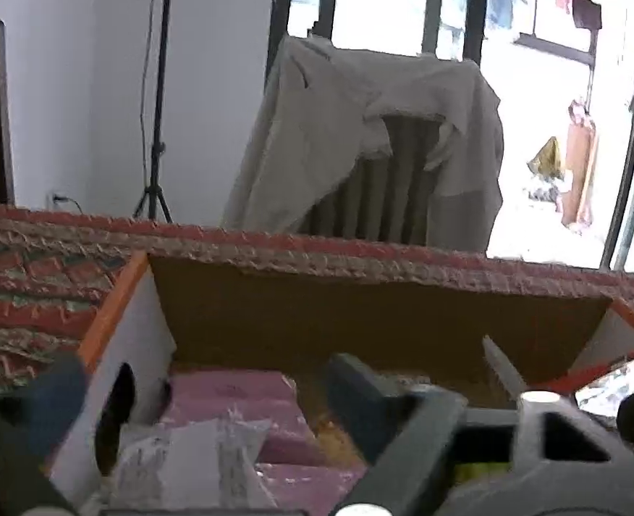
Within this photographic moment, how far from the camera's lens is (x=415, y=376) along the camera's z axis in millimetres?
348

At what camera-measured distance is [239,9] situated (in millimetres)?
1670

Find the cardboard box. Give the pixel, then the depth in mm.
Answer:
(133,328), 257 mm

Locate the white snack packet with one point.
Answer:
(191, 462)

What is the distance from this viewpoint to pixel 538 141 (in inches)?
143.21

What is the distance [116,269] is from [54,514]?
15.86 inches

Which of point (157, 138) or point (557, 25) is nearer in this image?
point (157, 138)

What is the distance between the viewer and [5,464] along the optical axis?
6.5 cm

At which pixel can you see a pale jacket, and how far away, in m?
(365, 140), 1.084 m

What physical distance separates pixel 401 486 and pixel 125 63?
1810 millimetres

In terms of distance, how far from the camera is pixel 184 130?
5.673ft

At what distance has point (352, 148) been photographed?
1085mm

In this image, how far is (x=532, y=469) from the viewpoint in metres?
0.074

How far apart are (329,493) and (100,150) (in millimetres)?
1747

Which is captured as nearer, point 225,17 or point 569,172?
point 225,17

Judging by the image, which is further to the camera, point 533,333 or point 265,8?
point 265,8

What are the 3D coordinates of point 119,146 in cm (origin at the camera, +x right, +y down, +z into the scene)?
(-66.0, -37.8, 171.0)

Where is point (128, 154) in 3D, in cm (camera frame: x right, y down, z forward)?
(-63.0, -35.2, 172.6)

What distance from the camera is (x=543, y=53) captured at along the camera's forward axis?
3.419m

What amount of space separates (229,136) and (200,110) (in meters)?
0.132
